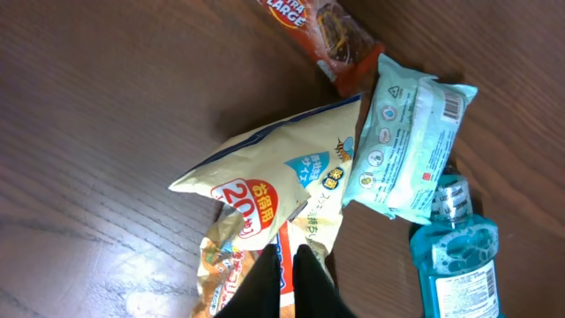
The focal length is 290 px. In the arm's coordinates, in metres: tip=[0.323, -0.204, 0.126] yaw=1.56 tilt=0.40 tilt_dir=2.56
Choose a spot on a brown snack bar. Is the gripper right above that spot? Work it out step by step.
Brown snack bar: at (322, 27)
Going straight down, the gripper lands at: (258, 210)
Error right in the picture ≈ 0.053 m
Error up in the picture ≈ 0.113 m
Picture right, in the arm's axes = (cos(yaw), sin(yaw)) = (cos(1.56), sin(1.56)) = (0.011, 1.000)
Picture up, in the arm's axes = (-sin(yaw), cos(yaw)) = (-1.000, 0.011)
Move = error right * picture right + error up * picture up = 0.053 * (0.011, 1.000) + 0.113 * (-1.000, 0.011) = (-0.112, 0.054) m
Goal = tip + move = (0.323, -0.204) + (-0.112, 0.054) = (0.211, -0.150) m
Distance to move = sqrt((-0.112)^2 + 0.054^2) = 0.124 m
Lined up (within 0.02 m)? 0.124 >= 0.02, so no
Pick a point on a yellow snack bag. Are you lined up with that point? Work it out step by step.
Yellow snack bag: at (266, 177)
Going straight down, the gripper lands at: (258, 210)
Error right in the picture ≈ 0.006 m
Error up in the picture ≈ 0.015 m
Picture right, in the arm's axes = (cos(yaw), sin(yaw)) = (cos(1.56), sin(1.56)) = (0.011, 1.000)
Picture up, in the arm's axes = (-sin(yaw), cos(yaw)) = (-1.000, 0.011)
Move = error right * picture right + error up * picture up = 0.006 * (0.011, 1.000) + 0.015 * (-1.000, 0.011) = (-0.015, 0.006) m
Goal = tip + move = (0.323, -0.204) + (-0.015, 0.006) = (0.308, -0.198) m
Distance to move = sqrt((-0.015)^2 + 0.006^2) = 0.016 m
Lined up (within 0.02 m)? 0.016 < 0.02, so yes
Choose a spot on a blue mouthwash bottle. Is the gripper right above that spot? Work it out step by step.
Blue mouthwash bottle: at (455, 266)
Going straight down, the gripper lands at: (258, 210)
Error right in the picture ≈ 0.168 m
Error up in the picture ≈ -0.069 m
Picture right, in the arm's axes = (cos(yaw), sin(yaw)) = (cos(1.56), sin(1.56)) = (0.011, 1.000)
Picture up, in the arm's axes = (-sin(yaw), cos(yaw)) = (-1.000, 0.011)
Move = error right * picture right + error up * picture up = 0.168 * (0.011, 1.000) + (-0.069) * (-1.000, 0.011) = (0.071, 0.167) m
Goal = tip + move = (0.323, -0.204) + (0.071, 0.167) = (0.394, -0.037) m
Distance to move = sqrt(0.071^2 + 0.167^2) = 0.181 m
Lined up (within 0.02 m)? 0.181 >= 0.02, so no
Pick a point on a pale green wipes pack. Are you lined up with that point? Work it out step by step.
Pale green wipes pack: at (406, 146)
Going straight down, the gripper lands at: (258, 210)
Error right in the picture ≈ 0.118 m
Error up in the picture ≈ 0.029 m
Picture right, in the arm's axes = (cos(yaw), sin(yaw)) = (cos(1.56), sin(1.56)) = (0.011, 1.000)
Picture up, in the arm's axes = (-sin(yaw), cos(yaw)) = (-1.000, 0.011)
Move = error right * picture right + error up * picture up = 0.118 * (0.011, 1.000) + 0.029 * (-1.000, 0.011) = (-0.028, 0.118) m
Goal = tip + move = (0.323, -0.204) + (-0.028, 0.118) = (0.295, -0.086) m
Distance to move = sqrt((-0.028)^2 + 0.118^2) = 0.121 m
Lined up (within 0.02 m)? 0.121 >= 0.02, so no
